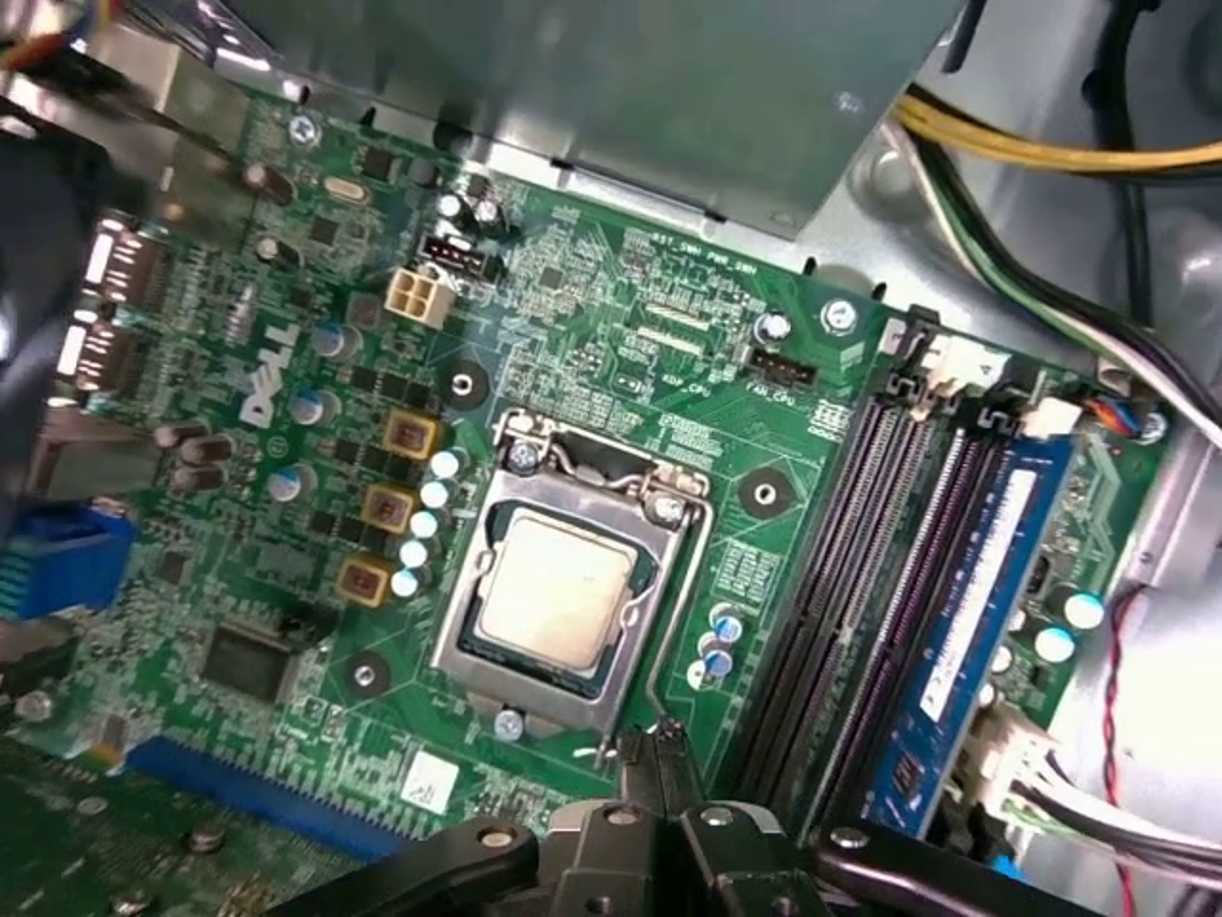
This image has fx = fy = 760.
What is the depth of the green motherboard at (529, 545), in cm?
18.5
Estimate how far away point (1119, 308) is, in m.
0.18
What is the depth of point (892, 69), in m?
0.09
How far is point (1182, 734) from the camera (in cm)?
17.8
